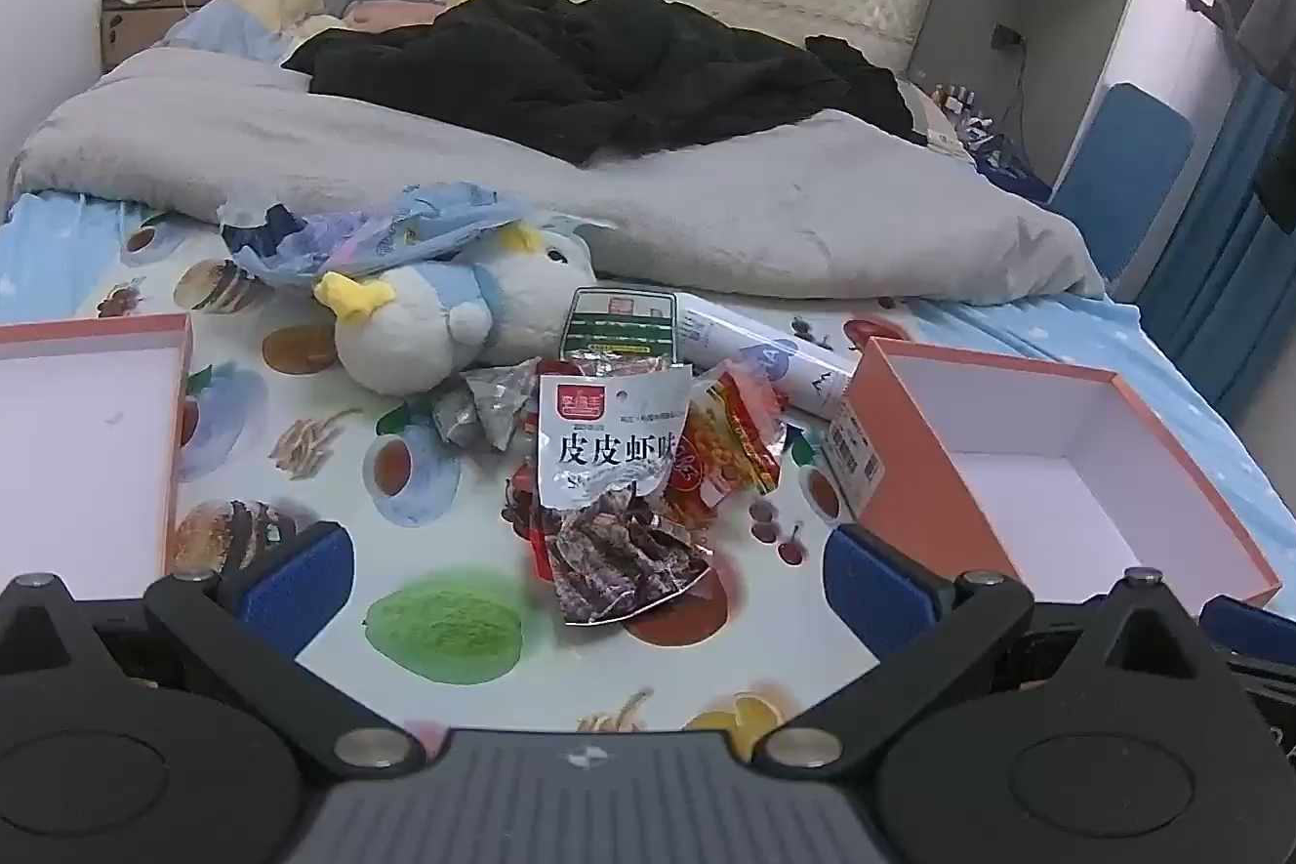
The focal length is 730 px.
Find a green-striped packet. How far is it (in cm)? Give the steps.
Pixel: (622, 329)
Opposite edges: (618, 356), (622, 286)
Span in the image = √((622 − 618)² + (356 − 286)²) = 70 px
Real span ≈ 5.8 cm
Distance = focal length × real span ÷ span in the image = 730 × 5.8 ÷ 70 = 60.5 cm
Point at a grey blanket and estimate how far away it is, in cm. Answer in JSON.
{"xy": [417, 148], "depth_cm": 76.8}
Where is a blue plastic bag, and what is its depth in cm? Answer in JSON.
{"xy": [387, 231], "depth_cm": 55.4}
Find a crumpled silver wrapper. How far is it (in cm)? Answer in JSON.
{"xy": [485, 412], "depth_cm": 51.5}
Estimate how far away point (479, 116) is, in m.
0.836
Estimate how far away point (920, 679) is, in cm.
6.9
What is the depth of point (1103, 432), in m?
0.626
